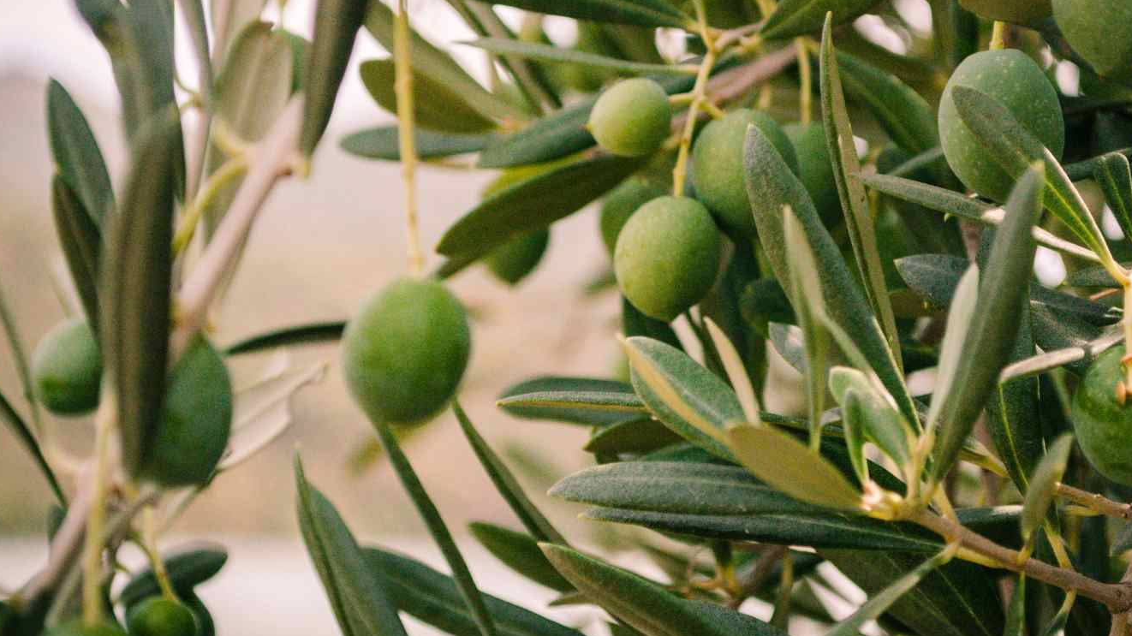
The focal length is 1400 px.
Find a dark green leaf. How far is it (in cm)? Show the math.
Position in the image: (139, 286)
Edge pixels: (129, 473), (158, 115)
Span in the image = sqrt((158 - 129)**2 + (473 - 115)**2) = 359 px
True span ~ 4.7 cm
Depth = focal length * true span / span in the image = 1400 * 4.7 / 359 = 18.3 cm
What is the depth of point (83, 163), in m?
0.245
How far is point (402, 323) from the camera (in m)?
0.227
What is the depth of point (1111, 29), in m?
0.222
